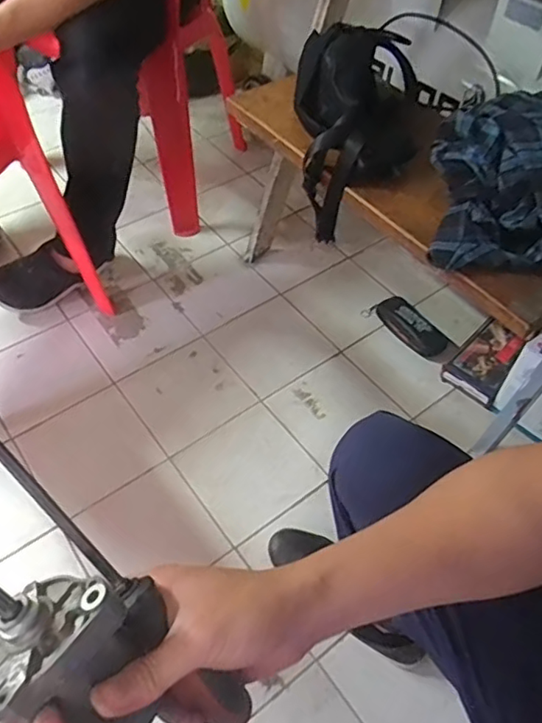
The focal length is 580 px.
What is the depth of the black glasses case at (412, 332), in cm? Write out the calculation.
Edge pixels: (382, 301), (441, 355)
True size ≈ 16.8 cm
Size in the image = sqrt((441 - 382)^2 + (355 - 301)^2) = 80 px
Distance = focal length * true size / size in the image = 580 * 16.8 / 80 = 121.8 cm
